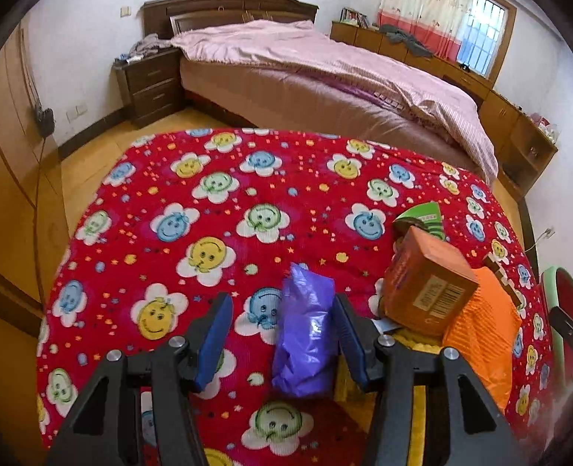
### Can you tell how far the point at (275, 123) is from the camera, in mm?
Roughly 990 millimetres from the viewpoint.

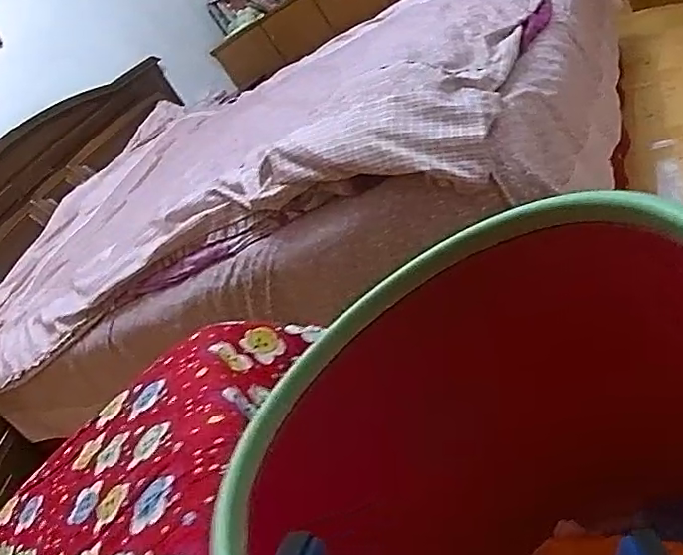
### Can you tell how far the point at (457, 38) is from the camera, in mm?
Roughly 1072 millimetres from the viewpoint.

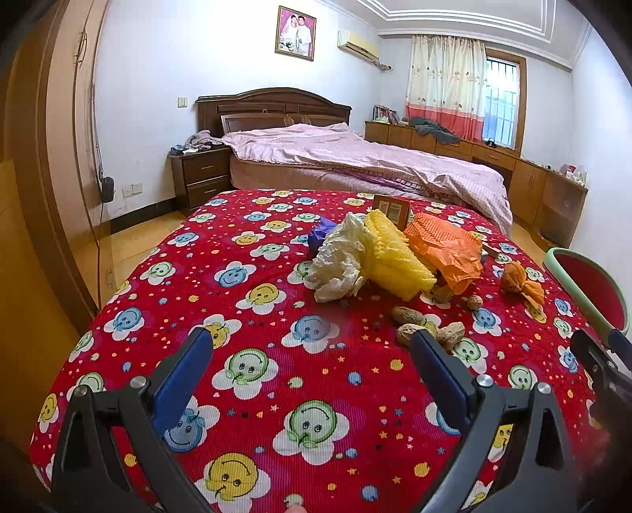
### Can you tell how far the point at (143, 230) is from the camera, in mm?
Roughly 1561 millimetres from the viewpoint.

